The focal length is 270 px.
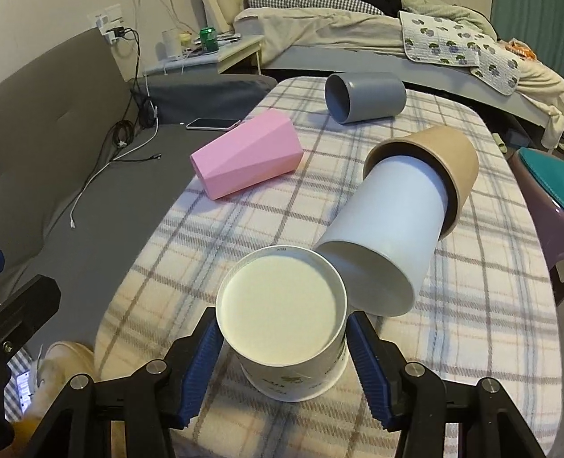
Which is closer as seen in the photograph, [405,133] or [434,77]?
[405,133]

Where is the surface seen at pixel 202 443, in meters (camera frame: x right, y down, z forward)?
(-0.050, 0.131, 0.127)

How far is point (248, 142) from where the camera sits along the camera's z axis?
23.7 cm

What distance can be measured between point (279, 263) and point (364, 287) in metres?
0.069

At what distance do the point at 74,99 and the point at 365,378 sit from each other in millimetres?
929

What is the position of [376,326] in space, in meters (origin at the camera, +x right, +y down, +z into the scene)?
(0.065, 0.066, 0.171)

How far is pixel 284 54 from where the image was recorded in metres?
1.247

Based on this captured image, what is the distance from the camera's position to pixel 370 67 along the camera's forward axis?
114.5 centimetres

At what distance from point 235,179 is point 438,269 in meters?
0.191

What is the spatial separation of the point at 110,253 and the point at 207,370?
530 millimetres

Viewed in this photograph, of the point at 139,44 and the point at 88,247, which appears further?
the point at 139,44

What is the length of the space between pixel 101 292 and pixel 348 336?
508mm

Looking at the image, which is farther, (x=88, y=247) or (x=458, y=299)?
(x=88, y=247)

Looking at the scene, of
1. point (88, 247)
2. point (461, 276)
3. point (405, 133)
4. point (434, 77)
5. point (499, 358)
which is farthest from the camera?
point (434, 77)

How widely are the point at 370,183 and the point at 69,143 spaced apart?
0.825m

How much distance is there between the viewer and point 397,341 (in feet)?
0.532

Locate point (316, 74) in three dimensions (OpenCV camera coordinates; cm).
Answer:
(18.4, -83.6, 130.7)

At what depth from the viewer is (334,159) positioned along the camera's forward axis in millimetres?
298

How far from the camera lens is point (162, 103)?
809mm

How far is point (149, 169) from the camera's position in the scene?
2.203ft

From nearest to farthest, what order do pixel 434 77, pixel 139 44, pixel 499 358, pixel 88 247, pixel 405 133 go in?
pixel 499 358 < pixel 405 133 < pixel 88 247 < pixel 139 44 < pixel 434 77

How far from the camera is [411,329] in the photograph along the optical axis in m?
0.166

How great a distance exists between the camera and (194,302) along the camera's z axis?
0.194 metres
